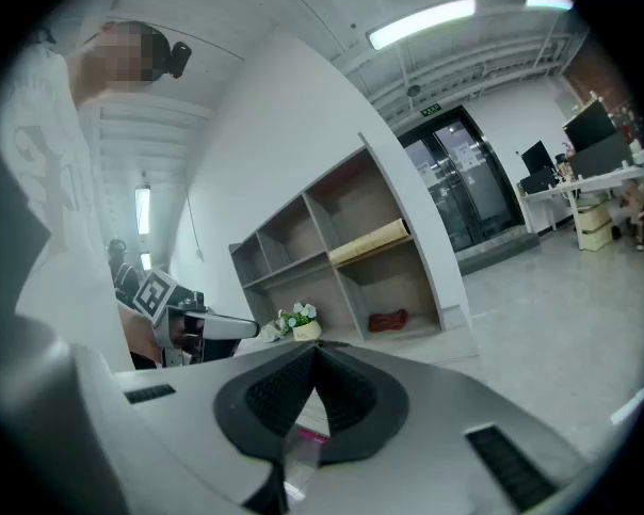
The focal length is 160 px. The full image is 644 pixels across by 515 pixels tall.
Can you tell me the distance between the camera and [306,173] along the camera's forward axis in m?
0.661

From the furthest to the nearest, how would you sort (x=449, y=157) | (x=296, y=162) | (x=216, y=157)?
1. (x=449, y=157)
2. (x=216, y=157)
3. (x=296, y=162)

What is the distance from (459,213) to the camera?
229.4 cm

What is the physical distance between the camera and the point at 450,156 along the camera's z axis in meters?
2.158

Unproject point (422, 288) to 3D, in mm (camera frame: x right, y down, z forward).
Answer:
(344, 105, 497)

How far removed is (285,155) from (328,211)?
39.6cm

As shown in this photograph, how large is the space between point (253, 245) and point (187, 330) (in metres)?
0.715

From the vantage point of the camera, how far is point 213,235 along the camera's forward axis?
1.258 m

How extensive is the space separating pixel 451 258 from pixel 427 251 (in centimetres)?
8.3

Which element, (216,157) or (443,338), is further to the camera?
(216,157)

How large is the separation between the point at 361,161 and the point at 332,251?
0.988ft

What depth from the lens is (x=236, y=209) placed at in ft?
3.278

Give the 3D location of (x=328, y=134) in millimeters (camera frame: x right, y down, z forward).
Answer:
(33, -506, 569)

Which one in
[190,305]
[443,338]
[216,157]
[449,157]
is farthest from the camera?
[449,157]

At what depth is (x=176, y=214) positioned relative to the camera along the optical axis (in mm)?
1943

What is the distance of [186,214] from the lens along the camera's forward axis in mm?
1672

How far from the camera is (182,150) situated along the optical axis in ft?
4.432

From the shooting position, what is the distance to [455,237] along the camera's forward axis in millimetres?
2385

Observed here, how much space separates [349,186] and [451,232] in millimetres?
2877

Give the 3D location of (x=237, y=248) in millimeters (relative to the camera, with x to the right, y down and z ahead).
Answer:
(-465, -48, 816)

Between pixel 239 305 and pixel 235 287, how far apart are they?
162 millimetres

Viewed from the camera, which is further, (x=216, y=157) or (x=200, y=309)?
(x=216, y=157)

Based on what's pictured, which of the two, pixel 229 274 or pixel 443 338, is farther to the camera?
pixel 229 274
